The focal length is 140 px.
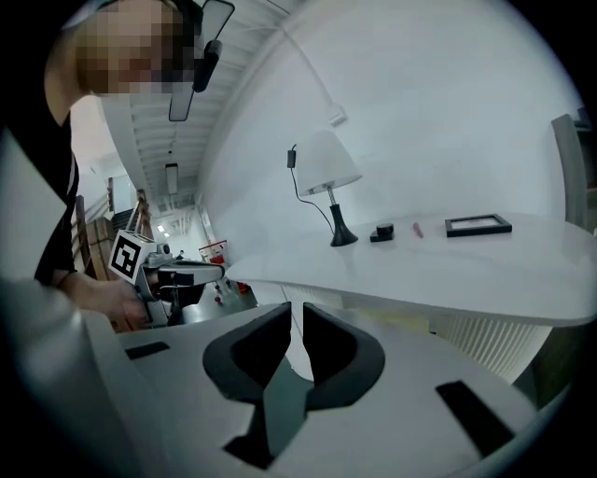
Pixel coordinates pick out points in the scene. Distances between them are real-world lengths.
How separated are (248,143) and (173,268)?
1.355 meters

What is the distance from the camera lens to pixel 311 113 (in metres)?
0.675

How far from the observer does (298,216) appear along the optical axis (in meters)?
0.990

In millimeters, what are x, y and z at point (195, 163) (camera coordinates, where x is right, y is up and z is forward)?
(-2117, 1483, 2314)

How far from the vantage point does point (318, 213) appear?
0.865 m

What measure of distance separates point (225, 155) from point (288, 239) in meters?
1.395

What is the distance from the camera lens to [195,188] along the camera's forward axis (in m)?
2.926

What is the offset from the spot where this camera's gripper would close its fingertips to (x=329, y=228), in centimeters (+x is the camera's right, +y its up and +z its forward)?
(19.4, 10.2, 73.4)

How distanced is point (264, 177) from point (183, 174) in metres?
2.766

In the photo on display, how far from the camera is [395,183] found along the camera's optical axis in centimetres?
53.1

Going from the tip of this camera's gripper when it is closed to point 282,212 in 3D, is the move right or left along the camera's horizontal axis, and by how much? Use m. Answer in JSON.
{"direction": "left", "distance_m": 0.124}

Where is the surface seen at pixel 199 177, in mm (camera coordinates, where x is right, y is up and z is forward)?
(-2223, 1304, 2627)

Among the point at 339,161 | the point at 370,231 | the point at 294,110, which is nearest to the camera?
the point at 339,161

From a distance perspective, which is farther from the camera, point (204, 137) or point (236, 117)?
point (204, 137)

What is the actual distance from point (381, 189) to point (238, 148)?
1422mm

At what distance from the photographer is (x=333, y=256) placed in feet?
1.241

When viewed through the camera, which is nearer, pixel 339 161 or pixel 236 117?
pixel 339 161

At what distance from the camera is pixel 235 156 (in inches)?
53.20

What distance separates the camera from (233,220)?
1.813 metres

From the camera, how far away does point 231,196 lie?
1653mm

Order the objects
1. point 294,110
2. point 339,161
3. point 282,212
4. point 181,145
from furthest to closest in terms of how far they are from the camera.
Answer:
1. point 181,145
2. point 282,212
3. point 294,110
4. point 339,161

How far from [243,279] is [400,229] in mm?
534

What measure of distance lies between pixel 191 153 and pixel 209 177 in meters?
0.626

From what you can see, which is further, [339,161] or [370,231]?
[370,231]

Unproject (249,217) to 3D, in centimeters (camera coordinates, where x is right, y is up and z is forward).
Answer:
(-53.8, 20.0, 148.1)

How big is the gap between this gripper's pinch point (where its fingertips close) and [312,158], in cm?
40.8
